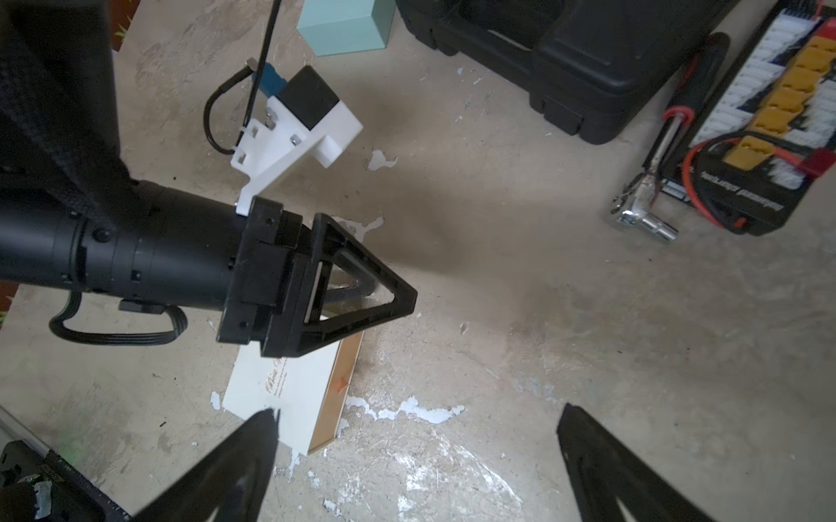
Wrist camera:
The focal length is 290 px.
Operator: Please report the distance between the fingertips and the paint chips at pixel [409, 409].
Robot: It measures 14.8 cm.
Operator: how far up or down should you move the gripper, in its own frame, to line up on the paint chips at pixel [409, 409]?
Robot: It's 11.3 cm down in the gripper's frame.
